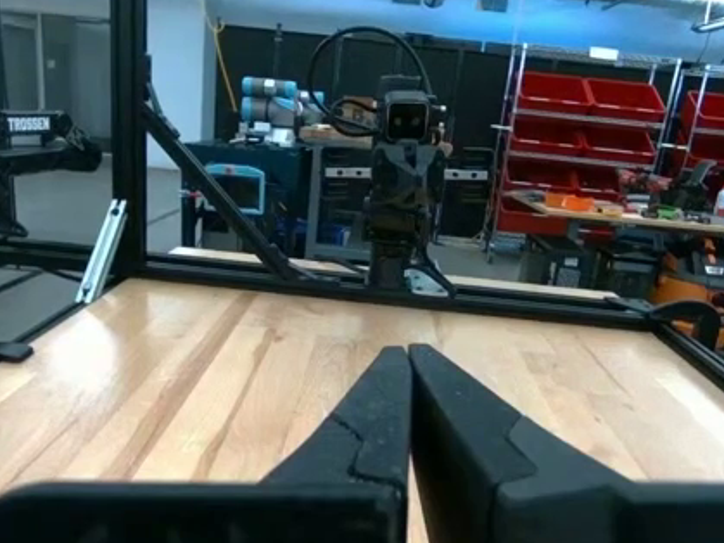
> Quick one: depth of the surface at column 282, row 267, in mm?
741 mm
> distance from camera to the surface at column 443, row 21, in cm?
451.6 cm
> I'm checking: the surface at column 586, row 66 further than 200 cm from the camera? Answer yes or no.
yes
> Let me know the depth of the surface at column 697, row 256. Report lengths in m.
2.942 m
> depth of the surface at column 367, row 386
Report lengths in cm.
8.6 cm
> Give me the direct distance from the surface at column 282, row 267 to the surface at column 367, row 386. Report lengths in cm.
66.5 cm
